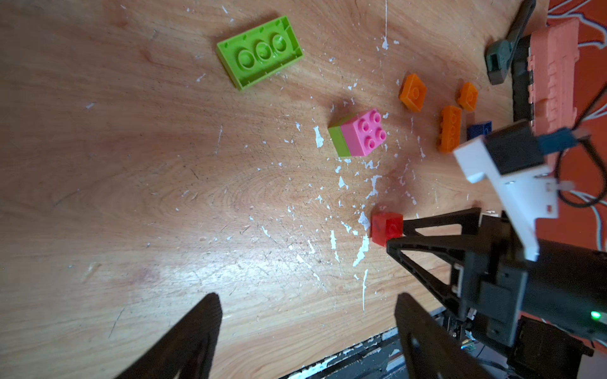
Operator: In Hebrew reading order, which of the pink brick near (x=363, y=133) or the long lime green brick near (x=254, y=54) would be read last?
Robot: the long lime green brick
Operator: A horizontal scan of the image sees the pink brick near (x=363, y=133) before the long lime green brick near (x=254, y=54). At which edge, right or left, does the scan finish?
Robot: left
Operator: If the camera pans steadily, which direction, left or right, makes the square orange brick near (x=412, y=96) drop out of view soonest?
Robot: left
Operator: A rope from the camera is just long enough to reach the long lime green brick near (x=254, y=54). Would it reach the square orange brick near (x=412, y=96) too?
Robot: no
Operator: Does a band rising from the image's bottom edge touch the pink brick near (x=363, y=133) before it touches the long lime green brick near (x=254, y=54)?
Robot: yes
